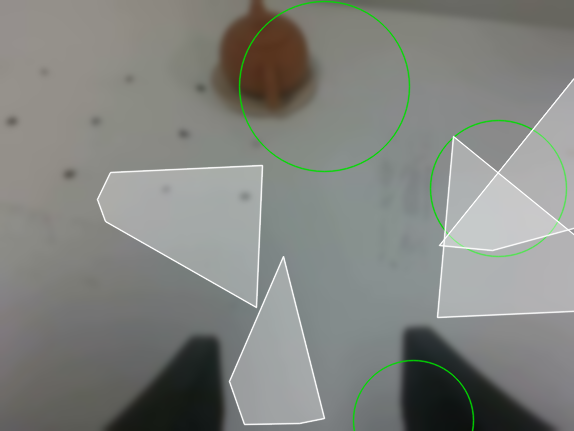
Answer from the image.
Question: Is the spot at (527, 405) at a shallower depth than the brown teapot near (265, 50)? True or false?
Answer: true

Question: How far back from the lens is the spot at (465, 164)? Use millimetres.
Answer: about 509 millimeters

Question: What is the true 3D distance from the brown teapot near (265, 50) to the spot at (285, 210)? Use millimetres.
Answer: about 154 millimeters

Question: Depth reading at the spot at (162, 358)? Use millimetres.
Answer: about 379 millimeters

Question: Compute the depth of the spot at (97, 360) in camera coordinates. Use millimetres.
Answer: about 104 millimeters

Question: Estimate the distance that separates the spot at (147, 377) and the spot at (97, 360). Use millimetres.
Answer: about 286 millimeters

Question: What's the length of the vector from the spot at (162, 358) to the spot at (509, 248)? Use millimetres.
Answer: about 284 millimeters

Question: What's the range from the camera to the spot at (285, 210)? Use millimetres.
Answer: about 467 millimeters

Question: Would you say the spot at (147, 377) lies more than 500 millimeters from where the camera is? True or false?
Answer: false

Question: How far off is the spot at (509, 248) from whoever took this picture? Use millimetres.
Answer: about 449 millimeters

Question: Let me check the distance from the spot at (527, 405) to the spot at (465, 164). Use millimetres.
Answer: about 435 millimeters

